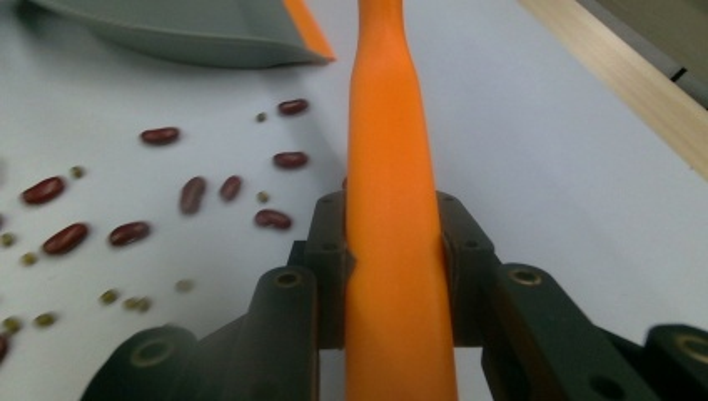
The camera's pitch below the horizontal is 58 degrees.
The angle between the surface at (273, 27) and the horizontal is 7 degrees.
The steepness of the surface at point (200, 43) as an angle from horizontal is 70 degrees.
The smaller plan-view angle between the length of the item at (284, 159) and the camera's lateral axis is 7 degrees.
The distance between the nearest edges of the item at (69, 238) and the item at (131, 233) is 1cm.
